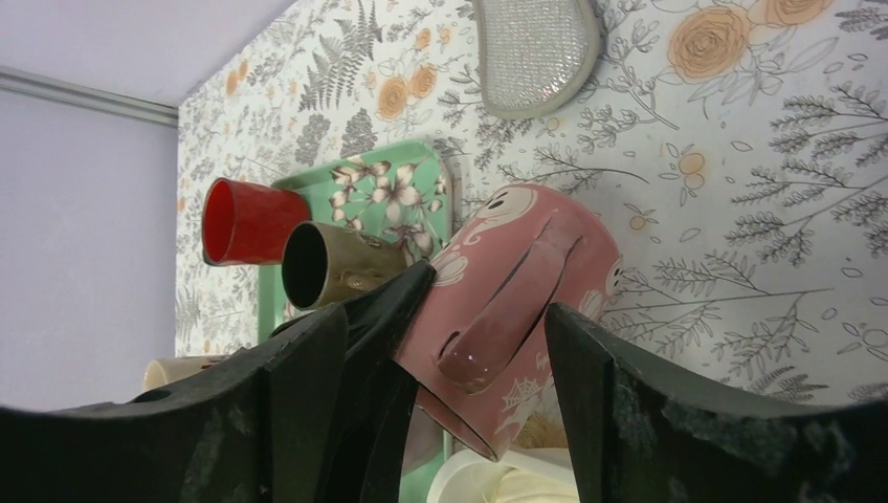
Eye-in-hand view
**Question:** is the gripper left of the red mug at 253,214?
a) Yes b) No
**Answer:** b

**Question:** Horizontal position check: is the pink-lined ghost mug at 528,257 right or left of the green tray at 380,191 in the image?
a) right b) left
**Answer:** a

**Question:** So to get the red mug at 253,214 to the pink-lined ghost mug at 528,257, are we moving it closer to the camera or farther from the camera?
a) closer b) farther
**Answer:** a

